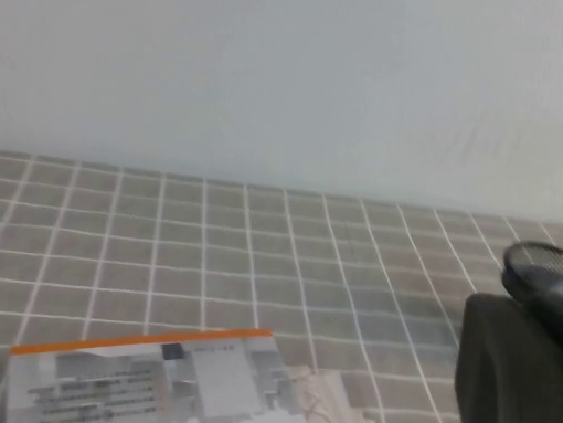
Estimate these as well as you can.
Depth reading at the spot at (253, 401) (millimetres)? -> 453 mm
how far away is the spot at (165, 152) from the camera in this shot
Report lengths in millimetres. -> 765 mm
Find which of the spot at (545, 191) and the spot at (186, 7) lies farther from the camera. -> The spot at (545, 191)
